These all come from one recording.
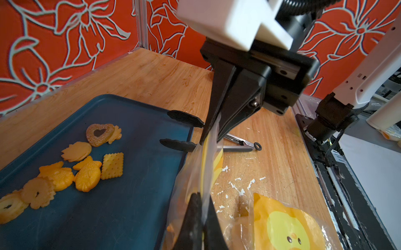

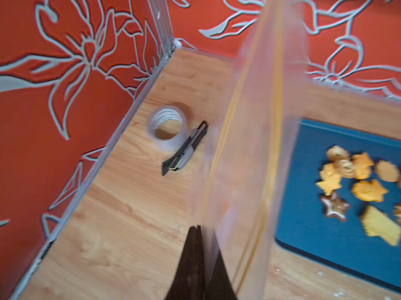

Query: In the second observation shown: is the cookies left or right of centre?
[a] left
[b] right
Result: b
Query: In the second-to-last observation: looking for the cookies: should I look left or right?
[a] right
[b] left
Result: b
